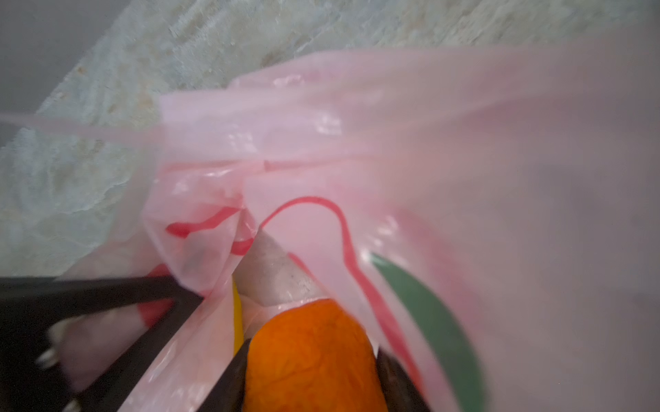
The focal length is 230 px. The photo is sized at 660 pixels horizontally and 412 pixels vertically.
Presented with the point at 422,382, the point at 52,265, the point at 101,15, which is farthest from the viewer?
the point at 101,15

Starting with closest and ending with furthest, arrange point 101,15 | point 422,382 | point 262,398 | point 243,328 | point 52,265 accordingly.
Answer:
point 262,398 → point 422,382 → point 243,328 → point 52,265 → point 101,15

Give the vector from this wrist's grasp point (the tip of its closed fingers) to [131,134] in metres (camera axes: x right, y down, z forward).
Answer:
(-0.162, -0.122, 0.108)

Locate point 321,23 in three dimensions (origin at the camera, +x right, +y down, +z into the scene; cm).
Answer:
(0.2, -14.8, 18.5)

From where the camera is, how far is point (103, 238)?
0.192 m

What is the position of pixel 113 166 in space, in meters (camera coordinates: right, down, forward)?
(-0.177, -0.045, 0.201)

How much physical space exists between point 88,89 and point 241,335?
25.6cm

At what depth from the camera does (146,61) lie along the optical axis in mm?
209

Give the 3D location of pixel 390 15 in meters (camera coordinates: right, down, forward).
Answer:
(0.055, -0.147, 0.177)

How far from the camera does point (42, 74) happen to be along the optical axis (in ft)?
0.748

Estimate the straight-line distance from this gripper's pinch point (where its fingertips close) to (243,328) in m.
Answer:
0.085

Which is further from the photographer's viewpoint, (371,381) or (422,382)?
(422,382)

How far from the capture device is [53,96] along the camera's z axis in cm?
22.2

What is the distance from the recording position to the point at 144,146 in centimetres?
19.8

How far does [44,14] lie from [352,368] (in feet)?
1.384

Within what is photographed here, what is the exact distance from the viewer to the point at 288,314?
8.1 centimetres

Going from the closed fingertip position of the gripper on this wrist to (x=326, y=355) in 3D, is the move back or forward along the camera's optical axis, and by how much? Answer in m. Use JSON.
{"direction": "back", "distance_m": 0.023}

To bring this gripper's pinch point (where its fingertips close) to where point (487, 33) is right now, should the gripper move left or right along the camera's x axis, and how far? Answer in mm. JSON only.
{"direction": "right", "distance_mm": 120}

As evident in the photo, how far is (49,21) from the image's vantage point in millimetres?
247

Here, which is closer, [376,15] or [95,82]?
[376,15]

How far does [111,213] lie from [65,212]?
48mm

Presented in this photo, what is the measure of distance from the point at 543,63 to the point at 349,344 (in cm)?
21.1

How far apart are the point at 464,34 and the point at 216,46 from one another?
197mm

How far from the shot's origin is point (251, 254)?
0.549ft

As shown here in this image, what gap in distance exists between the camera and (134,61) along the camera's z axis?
21.1cm

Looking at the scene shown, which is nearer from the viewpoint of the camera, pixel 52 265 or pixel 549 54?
pixel 549 54

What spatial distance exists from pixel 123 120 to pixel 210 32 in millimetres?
105
